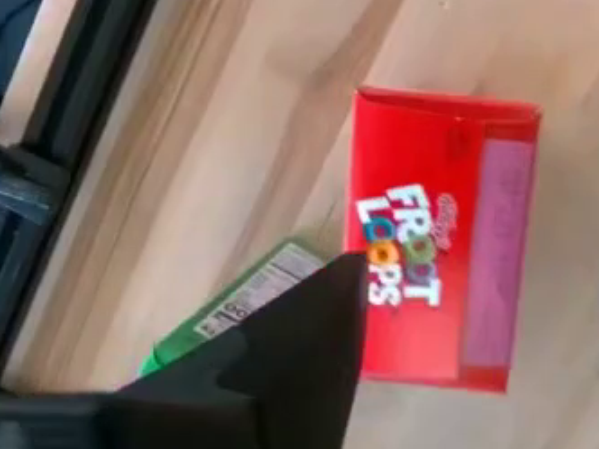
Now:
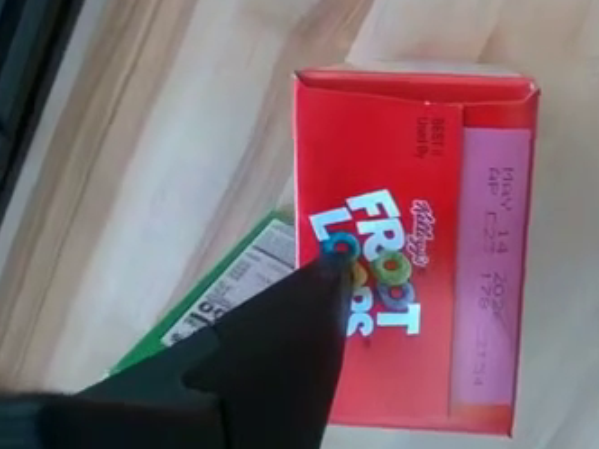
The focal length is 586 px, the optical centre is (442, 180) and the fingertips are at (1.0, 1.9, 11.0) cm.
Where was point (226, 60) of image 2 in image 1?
[251, 106]
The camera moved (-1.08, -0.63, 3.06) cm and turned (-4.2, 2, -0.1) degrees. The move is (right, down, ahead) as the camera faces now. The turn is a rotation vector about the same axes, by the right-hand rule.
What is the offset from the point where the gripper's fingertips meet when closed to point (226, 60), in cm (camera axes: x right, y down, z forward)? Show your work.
In image 1: (251, 106)
Lens distortion: small
With the camera's turn undone = (251, 106) rotated by (4.2, -2, 0.1) degrees = (226, 60)
Disparity in x = 226 - 226 = 0 px, too small to triangulate
Depth by eye ≈ 22.0 cm
Right of the camera = (x - centre x) × depth / focal length = (226 - 442) × 22.0 / 586 = -8.1 cm
Down from the camera = (y - centre y) × depth / focal length = (60 - 180) × 22.0 / 586 = -4.5 cm
Offset = (right, down, depth) - fingertips = (-8.1, -4.5, 22.0) - (1.0, 1.9, 11.0) = (-9.1, -6.4, 11.0) cm
Between the fingers? no
